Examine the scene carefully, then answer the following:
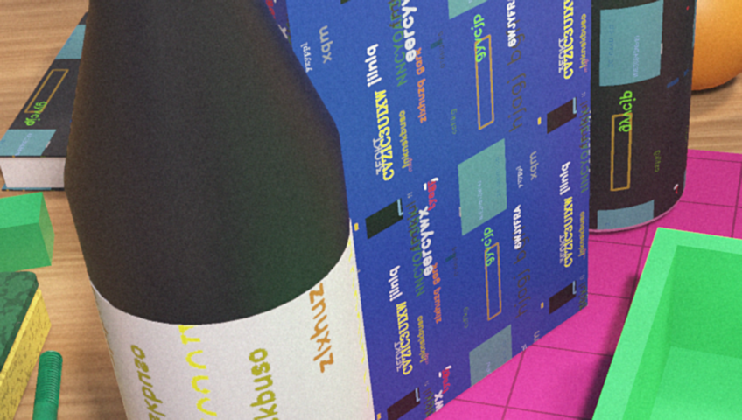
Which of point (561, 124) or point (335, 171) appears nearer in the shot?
point (335, 171)

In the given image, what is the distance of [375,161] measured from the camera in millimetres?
338

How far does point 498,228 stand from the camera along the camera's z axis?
386 mm

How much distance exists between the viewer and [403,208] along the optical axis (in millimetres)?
353

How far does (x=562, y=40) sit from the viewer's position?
0.37m

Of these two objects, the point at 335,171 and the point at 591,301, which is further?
the point at 591,301

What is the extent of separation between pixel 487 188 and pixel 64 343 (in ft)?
0.55

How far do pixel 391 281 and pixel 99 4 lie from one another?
5.58 inches

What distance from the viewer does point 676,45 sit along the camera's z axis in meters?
0.43

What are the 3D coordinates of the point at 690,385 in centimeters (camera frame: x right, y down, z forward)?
(9.9, 5.4, 39.9)

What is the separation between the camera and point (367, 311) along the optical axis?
1.182 ft

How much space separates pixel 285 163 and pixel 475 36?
103mm

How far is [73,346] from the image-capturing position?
0.45 meters

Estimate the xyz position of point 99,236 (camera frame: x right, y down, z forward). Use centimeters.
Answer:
(-5.6, 0.5, 26.4)

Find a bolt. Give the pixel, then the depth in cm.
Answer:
[47,386], 41.6 cm

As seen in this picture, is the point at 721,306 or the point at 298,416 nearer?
the point at 298,416

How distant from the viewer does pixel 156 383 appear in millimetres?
283

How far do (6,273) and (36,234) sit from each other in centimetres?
3.7
